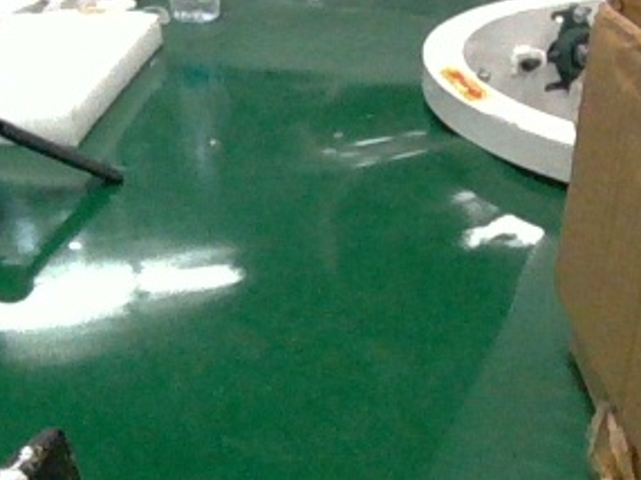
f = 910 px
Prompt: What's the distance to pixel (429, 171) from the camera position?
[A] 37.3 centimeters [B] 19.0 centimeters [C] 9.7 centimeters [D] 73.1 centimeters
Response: D

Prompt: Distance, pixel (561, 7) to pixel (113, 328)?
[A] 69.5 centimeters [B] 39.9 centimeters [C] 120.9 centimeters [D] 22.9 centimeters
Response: A

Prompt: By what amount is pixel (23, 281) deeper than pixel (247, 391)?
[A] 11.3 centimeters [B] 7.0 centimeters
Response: A

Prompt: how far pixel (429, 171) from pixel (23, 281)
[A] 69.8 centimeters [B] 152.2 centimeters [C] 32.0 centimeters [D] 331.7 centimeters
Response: C

